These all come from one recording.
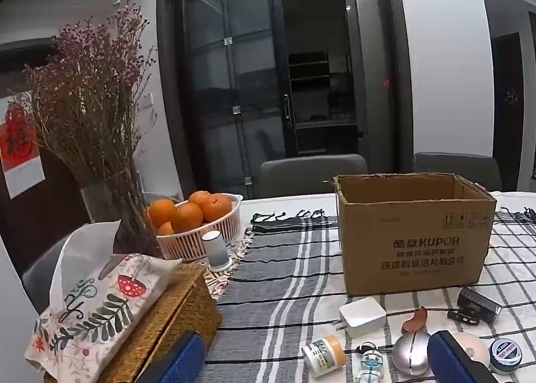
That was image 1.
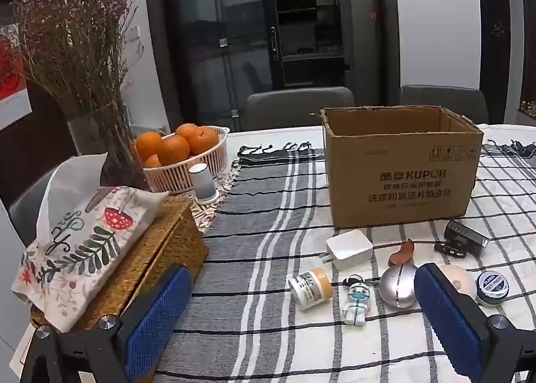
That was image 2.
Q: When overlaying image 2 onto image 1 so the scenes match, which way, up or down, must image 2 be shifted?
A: down
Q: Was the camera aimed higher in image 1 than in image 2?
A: yes
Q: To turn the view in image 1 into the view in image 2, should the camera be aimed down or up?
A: down
